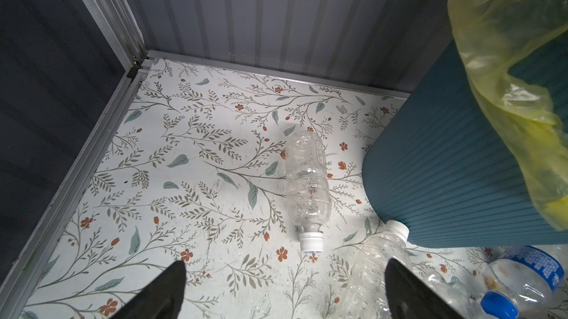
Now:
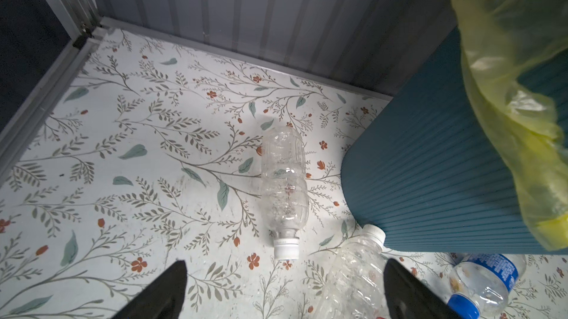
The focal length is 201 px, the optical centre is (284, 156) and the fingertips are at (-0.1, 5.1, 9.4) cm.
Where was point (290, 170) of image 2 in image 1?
[311, 170]
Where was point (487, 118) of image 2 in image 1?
[490, 110]
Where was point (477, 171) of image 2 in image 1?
[489, 160]
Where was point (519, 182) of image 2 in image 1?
[525, 168]
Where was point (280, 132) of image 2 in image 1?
[301, 136]
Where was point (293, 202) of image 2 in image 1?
[316, 199]
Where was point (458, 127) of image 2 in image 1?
[467, 120]
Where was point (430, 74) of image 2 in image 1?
[439, 72]
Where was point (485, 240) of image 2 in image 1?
[508, 230]
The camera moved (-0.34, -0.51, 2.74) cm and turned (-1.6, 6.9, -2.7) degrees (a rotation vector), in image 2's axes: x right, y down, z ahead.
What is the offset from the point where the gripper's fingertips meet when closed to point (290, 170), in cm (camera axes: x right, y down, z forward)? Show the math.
Same point in image 1: (311, 170)
Lens distortion: small
Corrected for the turn = (311, 170) rotated by (1.6, -6.9, 2.7) degrees = (286, 165)
Shift in y = 165 - 170 = -5 px, too small to triangulate
Estimated depth: about 26.8 cm
Right of the camera: about 0.8 cm
Down from the camera: about 1.7 cm
From the fingertips = (right, down, depth) - fingertips = (0.8, 1.7, 26.8) - (-0.1, 5.1, 9.4) = (0.9, -3.4, 17.4) cm
If I closed now, would that point be between the fingertips? no
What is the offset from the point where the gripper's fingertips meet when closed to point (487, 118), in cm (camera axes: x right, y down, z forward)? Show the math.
Same point in image 1: (490, 110)
Lens distortion: small
Corrected for the turn = (490, 110) rotated by (1.6, -6.9, 2.7) degrees = (448, 117)
Shift in x = 448 - 487 = -39 px
Pixels from centre = 448 - 284 = 164 px
Depth = (focal length * move right - pixels from centre * move ahead) / shift = (201 * (-0.34) - 164 * 2.74) / (-39) = (-68.34 - 449.36) / (-39) = -517.7 / (-39) = 13.3 cm
Right of the camera = (x - centre x) * depth / focal length = (487 - 284) * 13.3 / 201 = 13.4 cm
Down from the camera = (y - centre y) * depth / focal length = (118 - 156) * 13.3 / 201 = -2.5 cm
From the fingertips = (right, down, depth) - fingertips = (13.4, -2.5, 13.3) - (-0.1, 5.1, 9.4) = (13.5, -7.6, 3.9) cm
If I closed now, would that point be between the fingertips? no
